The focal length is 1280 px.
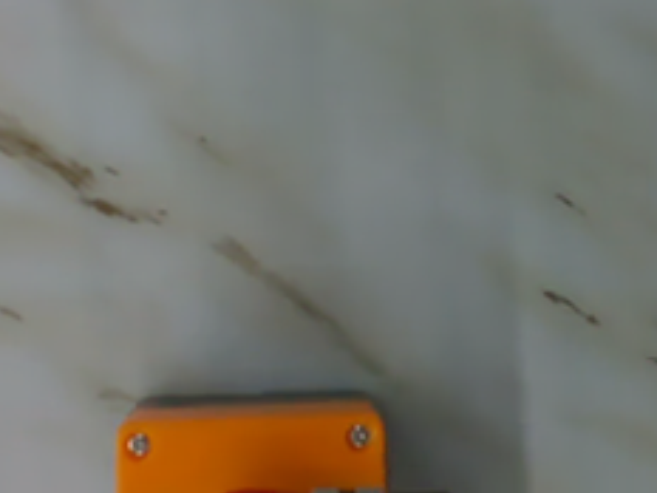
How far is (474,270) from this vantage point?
0.43m

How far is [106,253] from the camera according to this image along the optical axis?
0.42 metres

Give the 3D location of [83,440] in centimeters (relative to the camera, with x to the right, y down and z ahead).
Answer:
(-7.9, 6.2, 42.2)

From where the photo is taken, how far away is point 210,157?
424mm

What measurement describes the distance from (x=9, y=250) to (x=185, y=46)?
8.7 centimetres

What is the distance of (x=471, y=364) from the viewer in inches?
16.91

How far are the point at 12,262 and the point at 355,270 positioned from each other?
0.366 feet

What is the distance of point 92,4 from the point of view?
42.1 centimetres

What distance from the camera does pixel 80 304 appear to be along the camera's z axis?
42.1 cm

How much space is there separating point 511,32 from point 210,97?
0.10 m

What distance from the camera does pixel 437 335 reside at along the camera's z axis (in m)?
0.43

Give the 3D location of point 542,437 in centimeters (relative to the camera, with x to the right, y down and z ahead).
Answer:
(7.2, 6.4, 43.1)

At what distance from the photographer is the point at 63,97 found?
42.1cm

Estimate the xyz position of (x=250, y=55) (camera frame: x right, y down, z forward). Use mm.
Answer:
(-26, -64, 424)

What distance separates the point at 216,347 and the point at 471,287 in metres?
0.09

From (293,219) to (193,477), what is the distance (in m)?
0.10

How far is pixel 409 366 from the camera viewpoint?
1.405ft
